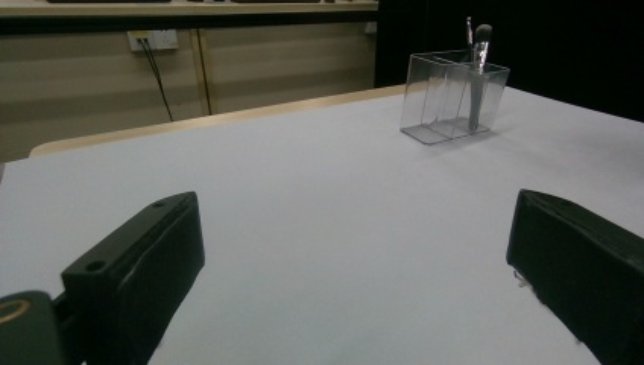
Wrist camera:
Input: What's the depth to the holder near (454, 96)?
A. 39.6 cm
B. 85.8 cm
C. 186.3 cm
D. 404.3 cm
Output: A
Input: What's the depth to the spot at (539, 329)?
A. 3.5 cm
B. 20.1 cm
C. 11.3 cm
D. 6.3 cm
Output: B
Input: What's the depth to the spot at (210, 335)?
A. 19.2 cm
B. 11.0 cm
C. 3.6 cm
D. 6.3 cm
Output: A
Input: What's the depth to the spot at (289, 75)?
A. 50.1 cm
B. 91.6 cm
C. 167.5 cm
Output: C
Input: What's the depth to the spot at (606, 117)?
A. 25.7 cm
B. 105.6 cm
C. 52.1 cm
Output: C
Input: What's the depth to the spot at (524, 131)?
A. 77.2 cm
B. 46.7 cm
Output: B
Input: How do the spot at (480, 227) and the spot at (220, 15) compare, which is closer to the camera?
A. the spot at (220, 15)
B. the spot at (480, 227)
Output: B
